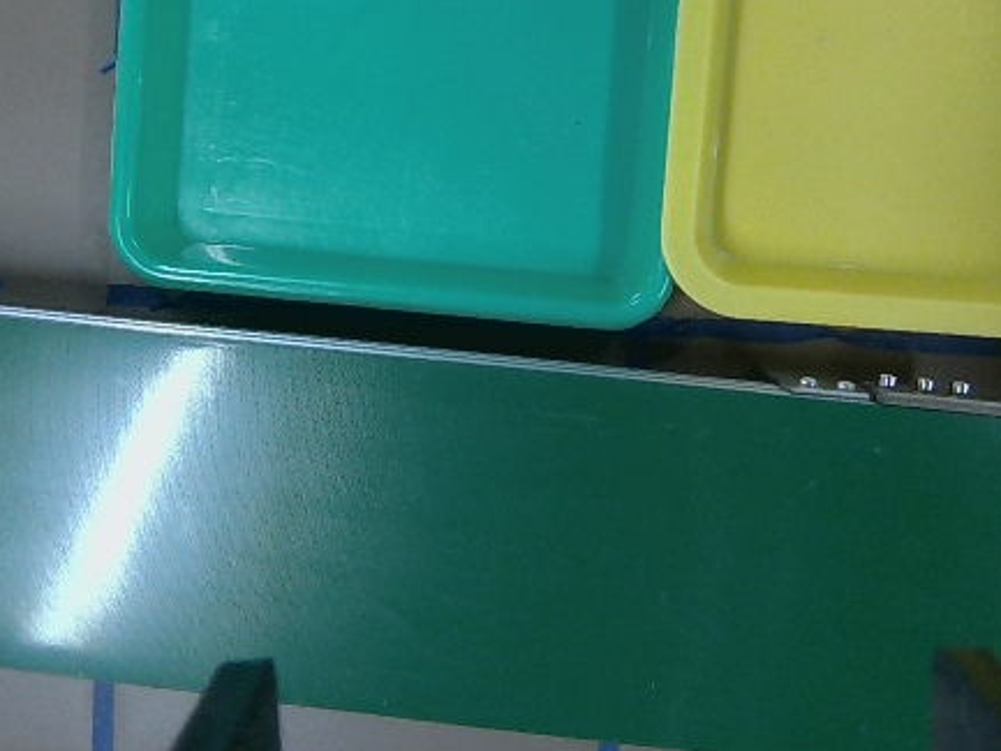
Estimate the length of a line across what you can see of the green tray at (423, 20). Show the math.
Physical size ≈ 24.1 cm
Opposite edges: (123, 5), (673, 33)
Apparent size = √((673 - 123)² + (33 - 5)²) = 551 px
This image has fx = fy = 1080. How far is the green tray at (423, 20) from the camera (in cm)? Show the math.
Depth = focal length × physical size / apparent size = 1080 × 24.1 / 551 = 47.2 cm
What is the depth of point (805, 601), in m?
0.425
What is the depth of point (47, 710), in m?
0.524
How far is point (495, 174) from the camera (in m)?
0.488
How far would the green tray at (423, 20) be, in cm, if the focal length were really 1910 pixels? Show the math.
Depth = focal length × physical size / apparent size = 1910 × 24.1 / 551 = 83.5 cm
